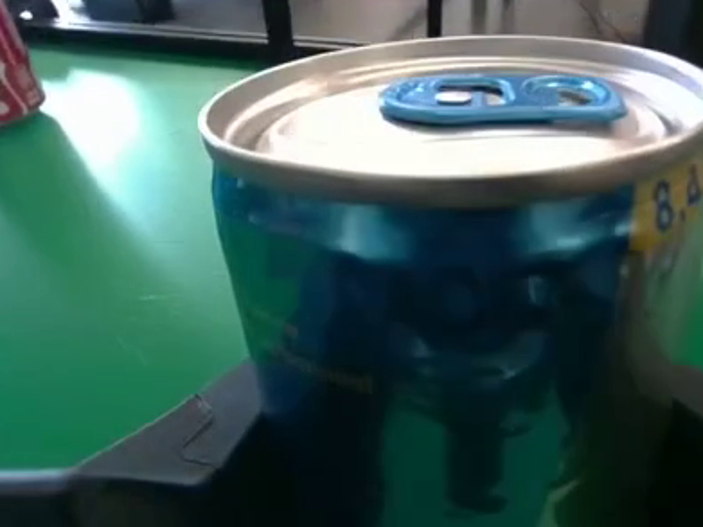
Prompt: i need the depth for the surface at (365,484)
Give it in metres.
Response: 0.069

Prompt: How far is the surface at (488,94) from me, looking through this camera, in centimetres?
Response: 8.0

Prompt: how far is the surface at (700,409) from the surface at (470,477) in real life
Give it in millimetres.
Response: 29

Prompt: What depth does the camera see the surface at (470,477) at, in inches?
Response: 2.5

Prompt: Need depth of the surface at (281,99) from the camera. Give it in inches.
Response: 3.4

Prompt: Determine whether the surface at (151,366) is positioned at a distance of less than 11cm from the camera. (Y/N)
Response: N.

